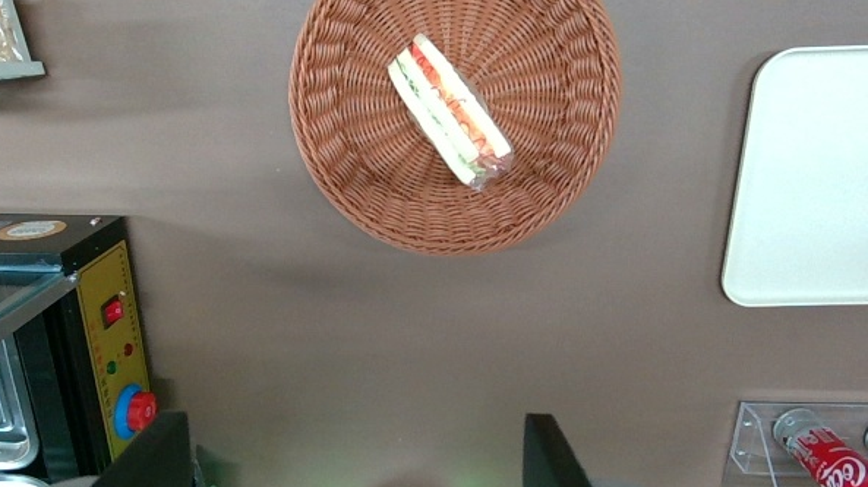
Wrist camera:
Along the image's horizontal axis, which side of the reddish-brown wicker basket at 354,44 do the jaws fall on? right
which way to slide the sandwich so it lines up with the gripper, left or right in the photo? left
